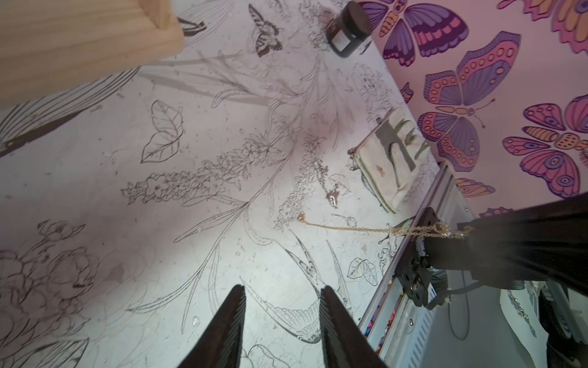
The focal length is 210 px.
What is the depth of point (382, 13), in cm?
53.5
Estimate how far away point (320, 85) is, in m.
0.358
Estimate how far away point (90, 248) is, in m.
0.158
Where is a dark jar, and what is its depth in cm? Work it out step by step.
Pixel: (350, 27)
Opposite edges: (336, 17), (361, 43)
Span in pixels = sqrt((361 - 336)^2 + (43 - 17)^2) = 36 px
Actual span: about 6.5 cm
Depth = focal length * actual span / span in pixels = 210 * 6.5 / 36 = 37.9 cm
